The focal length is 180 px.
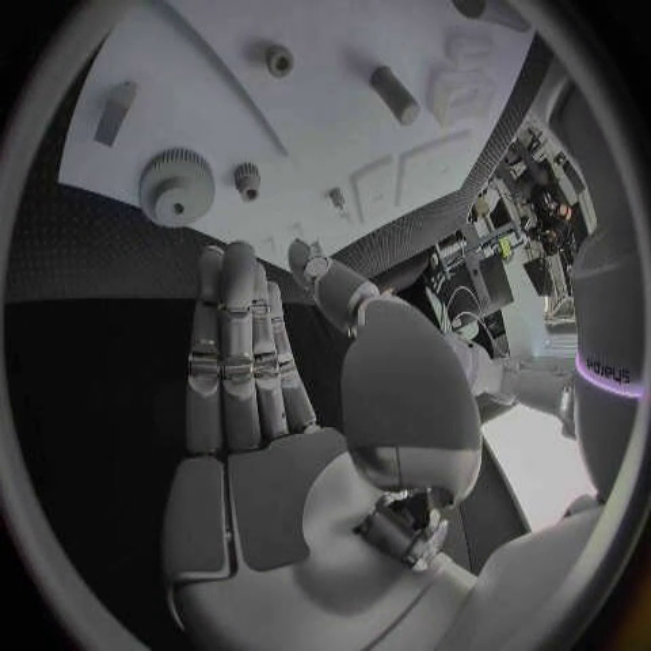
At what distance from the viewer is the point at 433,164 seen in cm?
18.6

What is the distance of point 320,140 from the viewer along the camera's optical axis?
0.407ft

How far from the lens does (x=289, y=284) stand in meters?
0.417

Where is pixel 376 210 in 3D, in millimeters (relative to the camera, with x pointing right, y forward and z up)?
(88, 259, 145)

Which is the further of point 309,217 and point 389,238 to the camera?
point 389,238

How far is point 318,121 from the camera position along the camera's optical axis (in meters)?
0.107

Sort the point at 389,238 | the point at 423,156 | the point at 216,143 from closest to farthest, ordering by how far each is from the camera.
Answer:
the point at 216,143, the point at 423,156, the point at 389,238

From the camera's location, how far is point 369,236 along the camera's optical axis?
35.8 cm

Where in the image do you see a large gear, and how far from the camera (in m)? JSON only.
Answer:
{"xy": [176, 186], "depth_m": 0.089}

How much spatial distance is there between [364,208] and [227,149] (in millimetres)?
193

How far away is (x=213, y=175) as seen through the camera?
0.114 metres

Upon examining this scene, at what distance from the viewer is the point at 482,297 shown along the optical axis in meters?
0.871

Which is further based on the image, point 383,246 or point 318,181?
point 383,246

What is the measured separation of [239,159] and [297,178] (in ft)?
0.203

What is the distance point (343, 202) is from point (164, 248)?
210 millimetres

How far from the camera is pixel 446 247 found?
1.005m

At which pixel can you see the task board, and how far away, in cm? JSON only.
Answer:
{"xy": [339, 129], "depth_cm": 11.9}

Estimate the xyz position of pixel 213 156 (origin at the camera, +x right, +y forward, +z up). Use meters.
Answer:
(-0.079, 0.100, 0.101)

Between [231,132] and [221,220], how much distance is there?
8.5 centimetres
